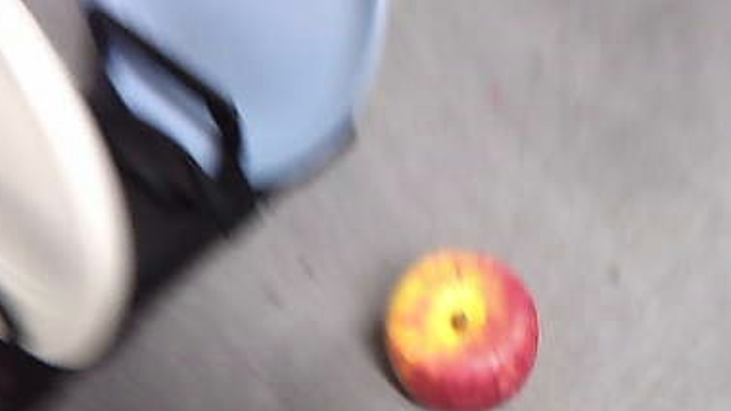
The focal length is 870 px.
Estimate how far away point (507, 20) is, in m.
0.550
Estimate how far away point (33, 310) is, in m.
0.388
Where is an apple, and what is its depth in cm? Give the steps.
Position in the image: (461, 312)
Opposite edges: (386, 331), (538, 331)
Size in pixels = 538 - 386 = 152 px
Real size: about 6.7 cm
Distance = focal length * real size / size in pixels = 870 * 6.7 / 152 = 38.3 cm
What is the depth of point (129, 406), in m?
0.420
